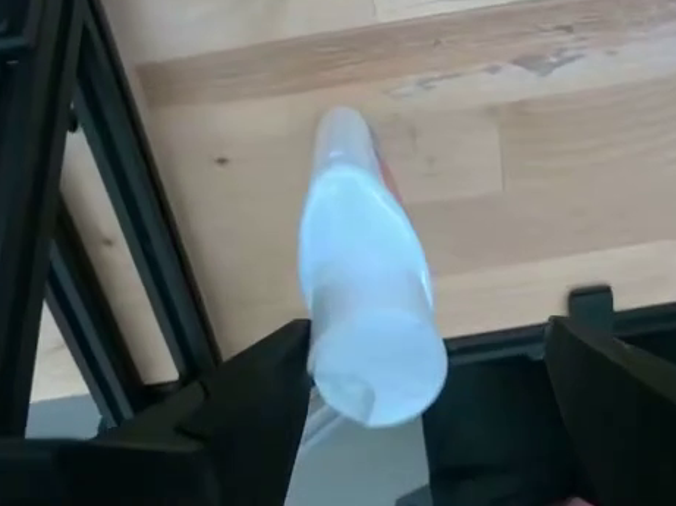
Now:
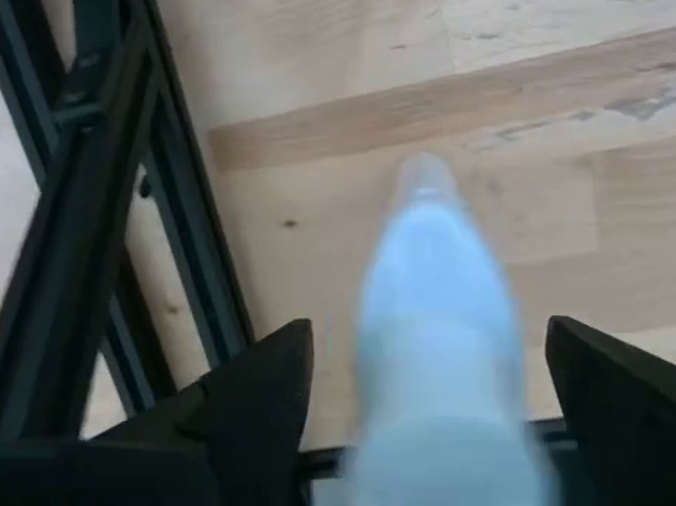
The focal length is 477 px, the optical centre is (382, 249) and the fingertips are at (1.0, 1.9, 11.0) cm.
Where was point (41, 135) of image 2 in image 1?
out of view
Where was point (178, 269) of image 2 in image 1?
[112, 203]
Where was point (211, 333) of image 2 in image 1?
[149, 266]
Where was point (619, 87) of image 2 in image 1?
[523, 45]
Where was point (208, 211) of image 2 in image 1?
[141, 147]
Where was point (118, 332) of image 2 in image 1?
[57, 274]
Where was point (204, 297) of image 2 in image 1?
[140, 231]
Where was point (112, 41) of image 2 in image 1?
out of view
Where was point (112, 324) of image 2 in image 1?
[51, 268]
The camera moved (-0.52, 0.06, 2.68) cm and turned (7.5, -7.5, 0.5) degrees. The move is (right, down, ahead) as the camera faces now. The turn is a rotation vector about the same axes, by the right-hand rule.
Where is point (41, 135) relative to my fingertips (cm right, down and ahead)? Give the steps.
In image 1: out of view, so can't triangulate
Depth by eye ≈ 24.9 cm
Right of the camera ≈ -18.0 cm
Down from the camera ≈ -6.1 cm
Offset = (right, down, depth) - fingertips = (-18.0, -6.1, 24.9) - (1.0, 1.9, 11.0) = (-19.0, -8.0, 13.9) cm
Between the fingers? no
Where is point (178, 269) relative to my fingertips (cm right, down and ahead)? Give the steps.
In image 1: (112, 203)
Lens distortion: small, but the parallax is too slight for a reliable depth
Depth by eye ≈ 24.9 cm
Right of the camera = (x - centre x) × depth / focal length = (178 - 382) × 24.9 / 477 = -10.6 cm
Down from the camera = (y - centre y) × depth / focal length = (269 - 249) × 24.9 / 477 = 1.0 cm
Offset = (right, down, depth) - fingertips = (-10.6, 1.0, 24.9) - (1.0, 1.9, 11.0) = (-11.6, -0.9, 13.9) cm
Between the fingers? no
